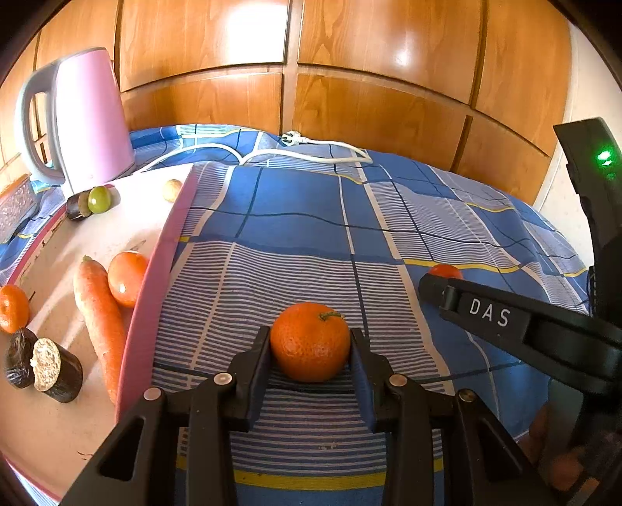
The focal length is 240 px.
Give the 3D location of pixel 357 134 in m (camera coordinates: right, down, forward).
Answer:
(0.096, -0.268, 0.407)

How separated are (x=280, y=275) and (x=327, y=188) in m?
0.147

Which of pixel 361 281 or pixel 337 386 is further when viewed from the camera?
pixel 361 281

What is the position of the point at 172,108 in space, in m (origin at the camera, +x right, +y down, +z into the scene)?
(-0.275, -0.327, 0.338)

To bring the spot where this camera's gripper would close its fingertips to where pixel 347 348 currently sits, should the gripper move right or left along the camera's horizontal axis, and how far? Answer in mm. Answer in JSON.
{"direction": "right", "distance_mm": 18}

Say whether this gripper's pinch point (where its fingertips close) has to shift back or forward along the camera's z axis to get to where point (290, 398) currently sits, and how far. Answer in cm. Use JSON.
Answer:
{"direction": "back", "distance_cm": 3.0}

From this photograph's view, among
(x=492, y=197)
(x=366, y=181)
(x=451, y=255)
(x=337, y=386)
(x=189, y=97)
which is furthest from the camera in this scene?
(x=492, y=197)

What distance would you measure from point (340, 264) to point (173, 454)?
0.160 meters

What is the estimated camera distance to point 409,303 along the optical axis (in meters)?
0.158

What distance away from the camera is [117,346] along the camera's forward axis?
0.282 ft

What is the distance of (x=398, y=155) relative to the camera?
402 millimetres

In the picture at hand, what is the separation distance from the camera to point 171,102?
329 millimetres

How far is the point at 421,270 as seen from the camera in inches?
7.31

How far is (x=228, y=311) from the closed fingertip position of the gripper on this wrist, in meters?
0.049

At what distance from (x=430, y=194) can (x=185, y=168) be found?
0.326 m

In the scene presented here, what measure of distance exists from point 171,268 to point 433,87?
0.529 meters

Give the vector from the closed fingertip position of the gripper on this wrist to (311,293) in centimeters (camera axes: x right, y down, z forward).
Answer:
(0.2, -2.0, 2.4)

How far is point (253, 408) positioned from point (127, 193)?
283 millimetres

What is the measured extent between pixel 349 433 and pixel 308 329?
0.174 ft

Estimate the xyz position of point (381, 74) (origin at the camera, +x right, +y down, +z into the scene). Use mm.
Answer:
(135, -364, 315)

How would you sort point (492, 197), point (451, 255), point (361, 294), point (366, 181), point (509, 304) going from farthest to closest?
point (492, 197), point (366, 181), point (451, 255), point (361, 294), point (509, 304)

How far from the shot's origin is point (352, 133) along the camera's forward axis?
1.331 feet

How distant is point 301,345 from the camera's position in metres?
0.098

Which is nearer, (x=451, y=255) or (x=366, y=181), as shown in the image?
(x=451, y=255)

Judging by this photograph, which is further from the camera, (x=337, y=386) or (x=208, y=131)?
(x=208, y=131)

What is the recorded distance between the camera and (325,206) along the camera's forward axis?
0.783 ft

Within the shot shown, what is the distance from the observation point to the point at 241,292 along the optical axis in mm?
147
